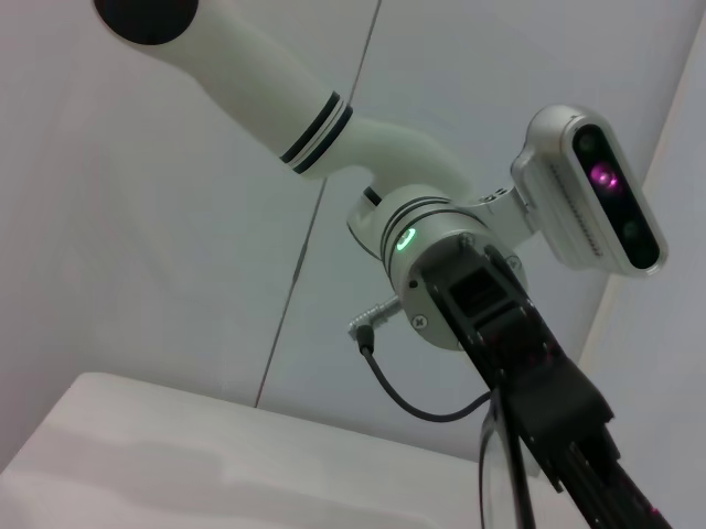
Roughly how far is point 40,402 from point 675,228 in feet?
2.306

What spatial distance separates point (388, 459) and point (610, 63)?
507 millimetres

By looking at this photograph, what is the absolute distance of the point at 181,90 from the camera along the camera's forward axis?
2.290 ft

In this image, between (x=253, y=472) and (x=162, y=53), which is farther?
(x=253, y=472)

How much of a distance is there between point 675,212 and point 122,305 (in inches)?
23.71

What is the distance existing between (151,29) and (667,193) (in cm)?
58.9

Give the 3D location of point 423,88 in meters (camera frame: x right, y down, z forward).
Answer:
(0.069, -0.196, 0.736)

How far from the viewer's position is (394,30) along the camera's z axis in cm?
72.3

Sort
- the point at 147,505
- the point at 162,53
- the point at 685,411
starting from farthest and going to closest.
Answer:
the point at 685,411 > the point at 147,505 > the point at 162,53

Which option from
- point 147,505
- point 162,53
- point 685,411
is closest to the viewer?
point 162,53

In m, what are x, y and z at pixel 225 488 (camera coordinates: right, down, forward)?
(-0.112, 0.185, 0.560)

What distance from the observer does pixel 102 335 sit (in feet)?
2.360

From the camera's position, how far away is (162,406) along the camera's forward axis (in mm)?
677

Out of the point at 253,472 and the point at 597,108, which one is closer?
the point at 253,472

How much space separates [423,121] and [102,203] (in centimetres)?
35.4

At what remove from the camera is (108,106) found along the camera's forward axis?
0.690 meters

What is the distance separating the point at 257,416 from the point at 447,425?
0.747 ft

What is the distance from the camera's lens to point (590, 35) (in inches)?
29.76

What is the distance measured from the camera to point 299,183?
72.8cm

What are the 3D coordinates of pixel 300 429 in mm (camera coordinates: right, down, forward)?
(-65, 177, 729)

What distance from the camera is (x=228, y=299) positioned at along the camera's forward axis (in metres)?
0.734

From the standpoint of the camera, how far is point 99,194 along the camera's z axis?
70.1cm

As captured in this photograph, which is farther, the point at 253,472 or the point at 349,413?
the point at 349,413
